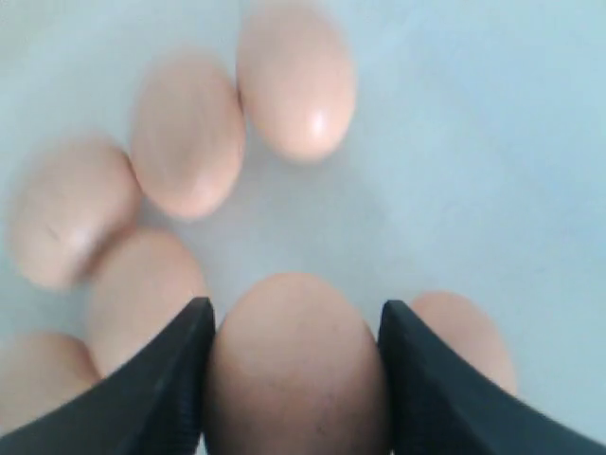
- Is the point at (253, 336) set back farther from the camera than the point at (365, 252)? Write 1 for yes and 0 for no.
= 0
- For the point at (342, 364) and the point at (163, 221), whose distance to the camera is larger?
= point at (163, 221)
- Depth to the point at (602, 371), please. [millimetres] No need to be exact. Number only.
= 185
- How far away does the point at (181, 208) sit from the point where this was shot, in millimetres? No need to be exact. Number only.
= 170
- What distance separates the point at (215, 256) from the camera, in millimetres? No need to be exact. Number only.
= 203
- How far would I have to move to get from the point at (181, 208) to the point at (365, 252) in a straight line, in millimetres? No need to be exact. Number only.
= 79
